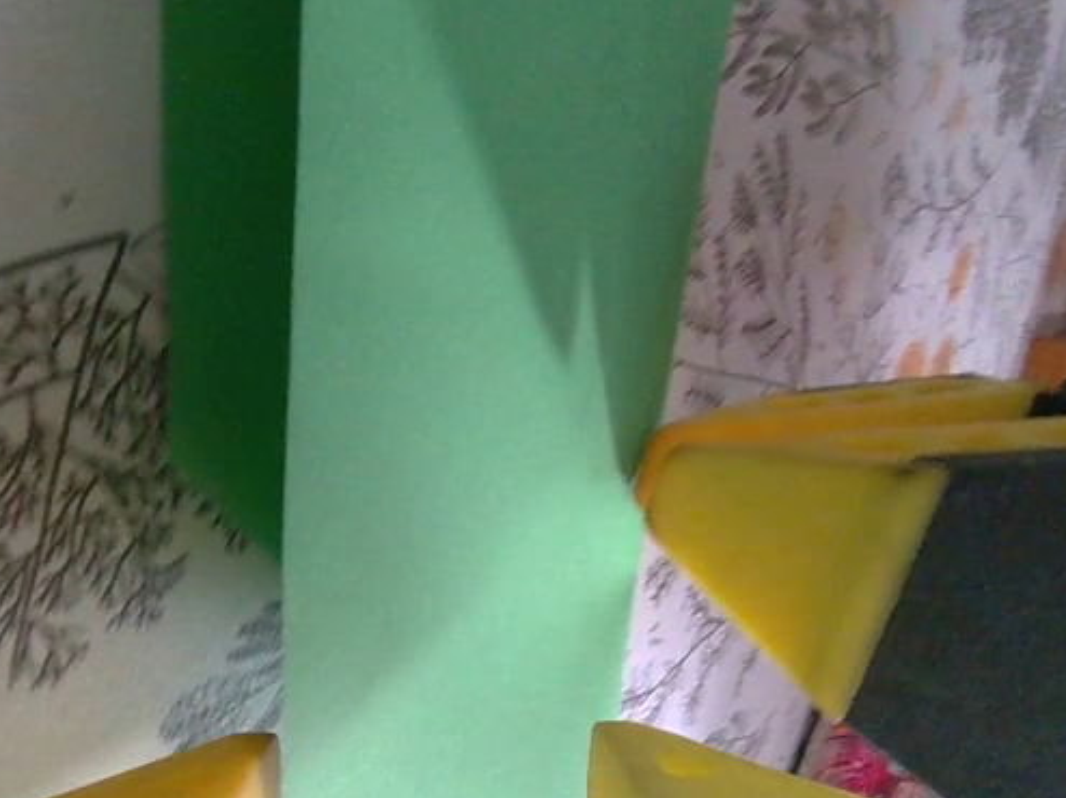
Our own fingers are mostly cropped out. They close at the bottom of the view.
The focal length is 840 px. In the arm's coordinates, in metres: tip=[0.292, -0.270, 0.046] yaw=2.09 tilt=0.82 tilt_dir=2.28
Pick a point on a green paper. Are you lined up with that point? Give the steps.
Green paper: pixel (229, 83)
Spot straight below the gripper: (323, 699)
Offset right in the image ~ -0.004 m
Offset up in the image ~ 0.071 m
Image right, in the arm's axes = (cos(yaw), sin(yaw)) = (cos(2.09), sin(2.09)) = (-0.496, 0.868)
Image up, in the arm's axes = (-sin(yaw), cos(yaw)) = (-0.868, -0.496)
Move = offset right * image right + offset up * image up = -0.004 * (-0.496, 0.868) + 0.071 * (-0.868, -0.496) = (-0.060, -0.039) m
Target = tip + move = (0.292, -0.270) + (-0.060, -0.039) = (0.232, -0.309) m
Length of the move = sqrt((-0.060)**2 + (-0.039)**2) = 0.072 m
Lined up (within 0.02 m)? 0.072 >= 0.02, so no
